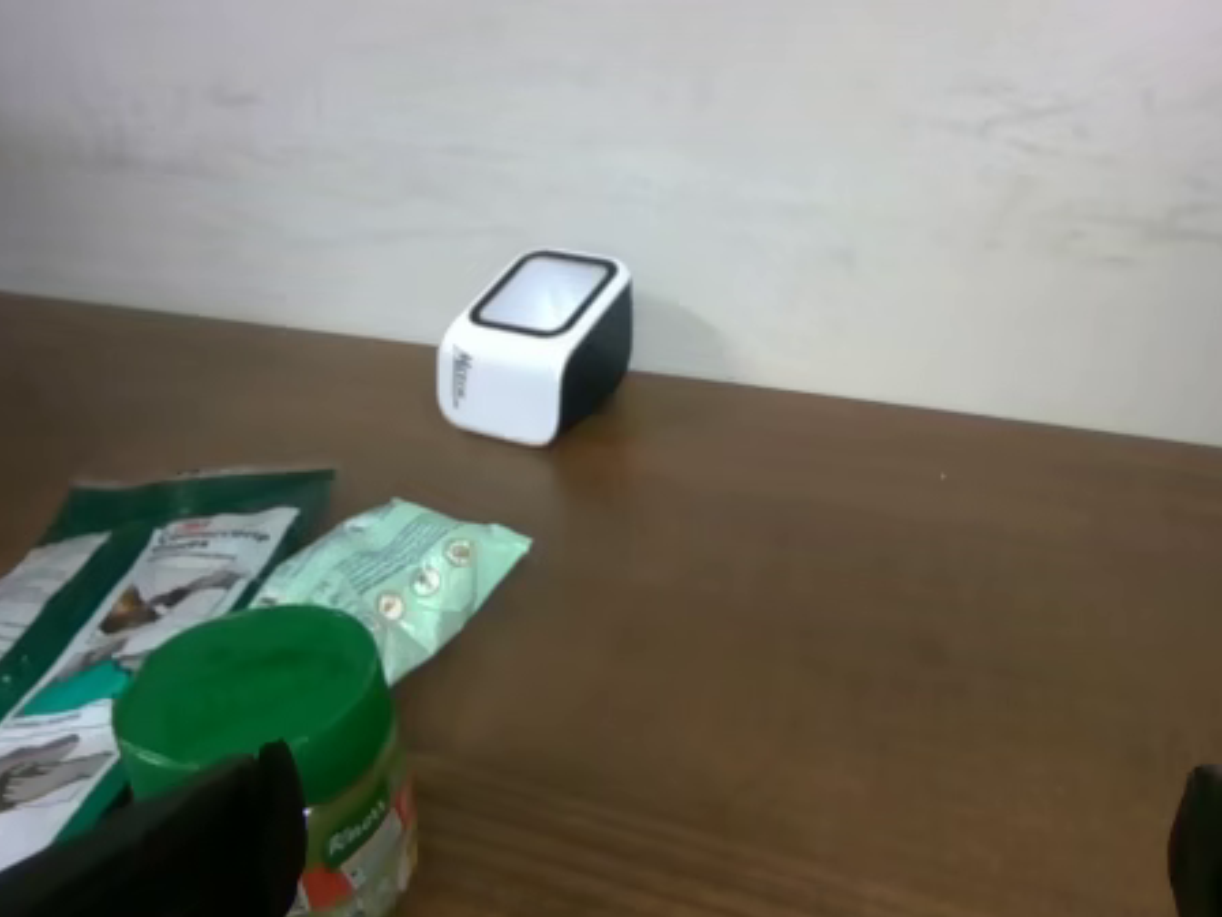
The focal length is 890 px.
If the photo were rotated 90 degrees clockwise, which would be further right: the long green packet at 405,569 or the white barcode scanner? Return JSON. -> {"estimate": "the white barcode scanner"}
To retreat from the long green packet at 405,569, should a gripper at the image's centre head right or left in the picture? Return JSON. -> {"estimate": "right"}
